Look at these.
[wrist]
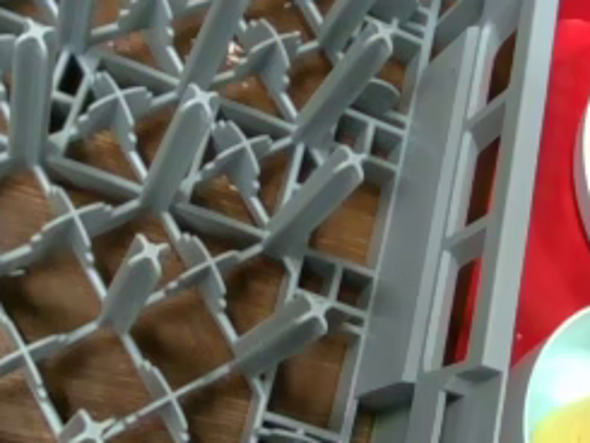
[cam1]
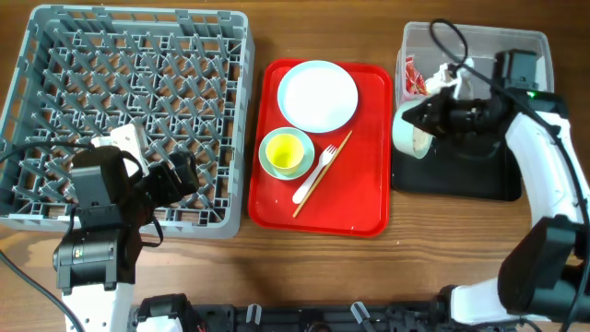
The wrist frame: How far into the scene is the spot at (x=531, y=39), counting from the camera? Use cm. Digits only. 29.0
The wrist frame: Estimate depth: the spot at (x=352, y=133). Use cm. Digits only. 35.7
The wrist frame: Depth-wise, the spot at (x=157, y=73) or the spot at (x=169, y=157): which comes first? spot at (x=169, y=157)
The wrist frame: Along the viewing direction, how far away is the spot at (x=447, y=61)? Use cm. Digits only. 35.0
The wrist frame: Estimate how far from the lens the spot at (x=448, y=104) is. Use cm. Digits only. 33.0
